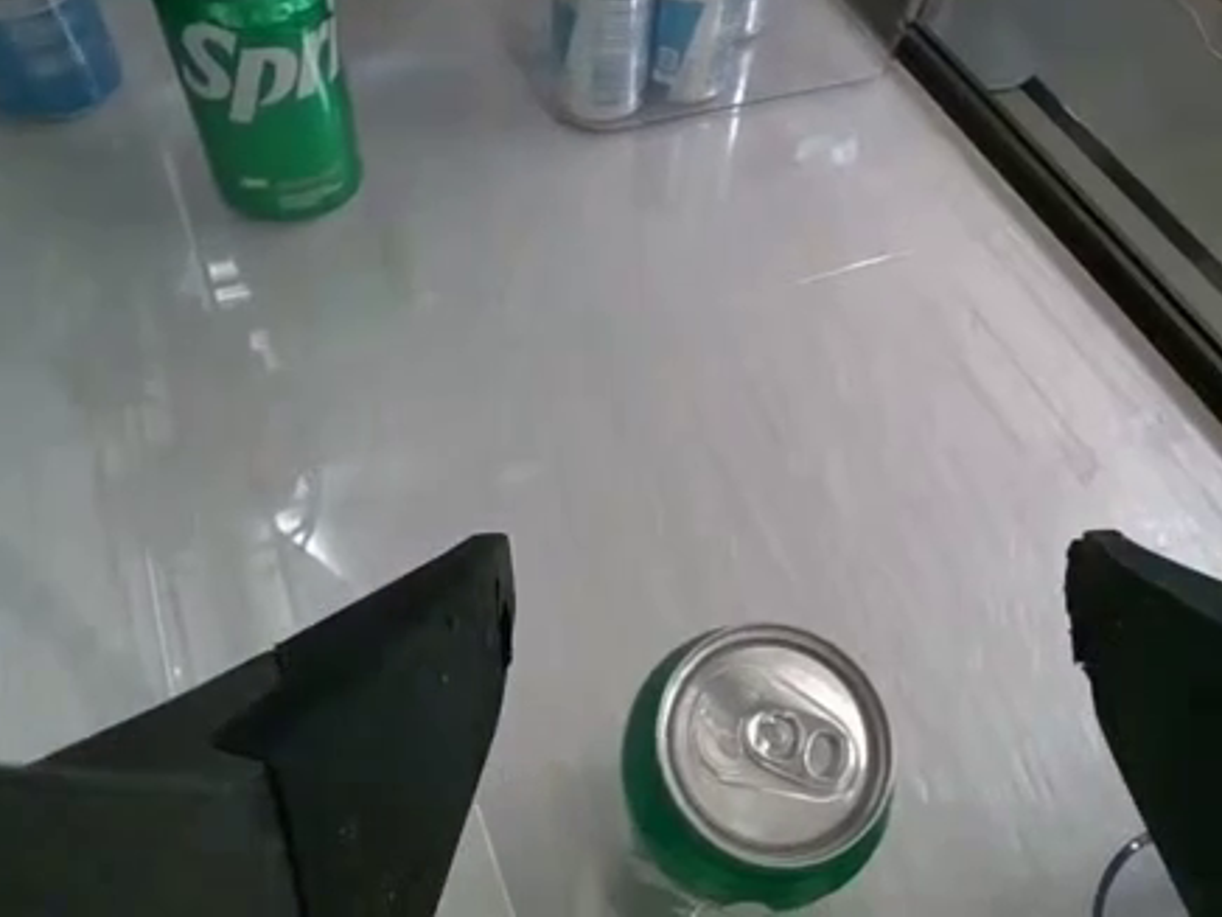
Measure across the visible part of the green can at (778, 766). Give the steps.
Actual span ≈ 6.0 cm
Opposite edges: (623, 766), (889, 766)
Span in pixels = 889 - 623 = 266 px
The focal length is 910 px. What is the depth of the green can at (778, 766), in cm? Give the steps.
Depth = focal length · actual span / span in pixels = 910 · 6.0 / 266 = 20.5 cm
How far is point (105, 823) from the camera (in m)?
0.045
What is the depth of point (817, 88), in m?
0.566
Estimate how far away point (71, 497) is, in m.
0.336
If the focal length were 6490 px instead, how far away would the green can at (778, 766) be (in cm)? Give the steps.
Depth = focal length · actual span / span in pixels = 6490 · 6.0 / 266 = 146.4 cm
